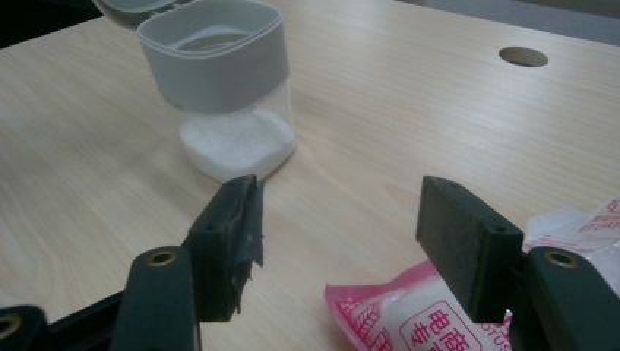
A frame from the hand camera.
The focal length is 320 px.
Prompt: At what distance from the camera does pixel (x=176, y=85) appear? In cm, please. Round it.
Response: Around 18 centimeters.

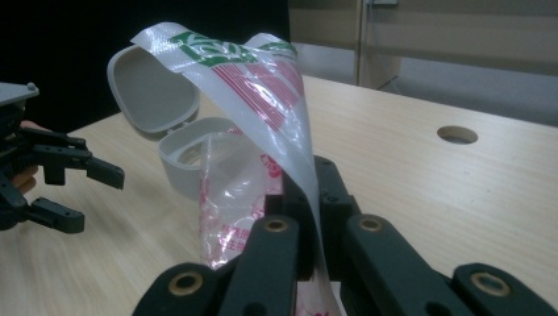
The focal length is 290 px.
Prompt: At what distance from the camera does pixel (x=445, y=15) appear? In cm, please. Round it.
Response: Around 140 centimeters.

